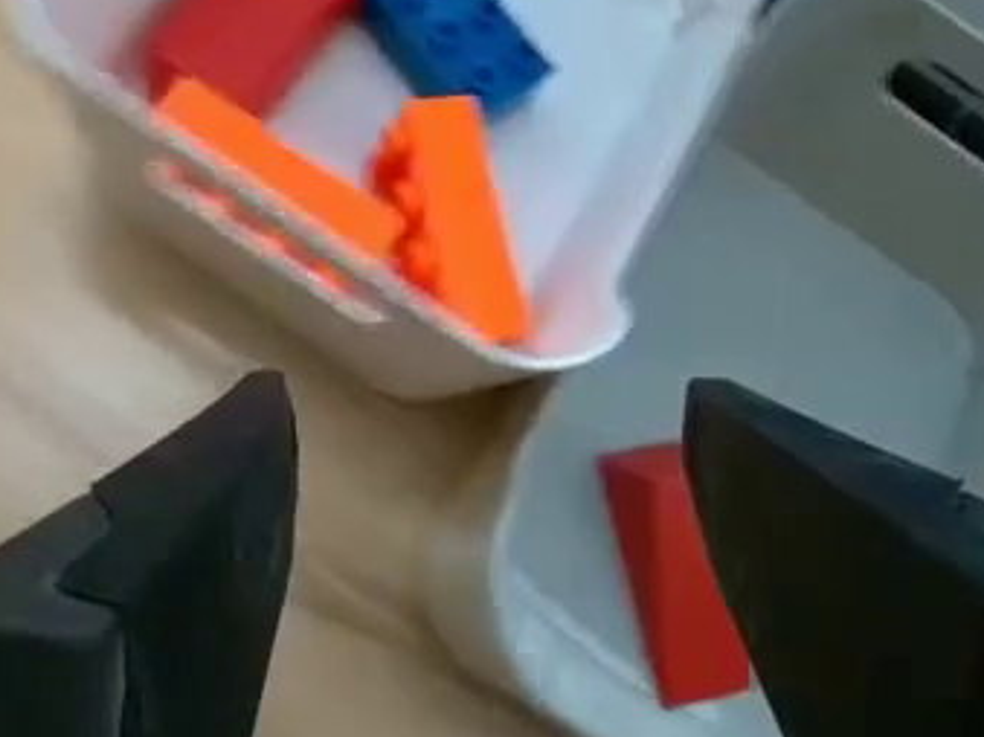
Which direction, left or right, would the red block near 695,639 need to go to end up on the other side of the blue brick near 462,53 as seen by the camera?
A. right B. left
Answer:
B. left
Turned a quarter turn clockwise, would the red block near 695,639 sit above the blue brick near 462,53 in the picture?
A. yes B. no
Answer:
B. no
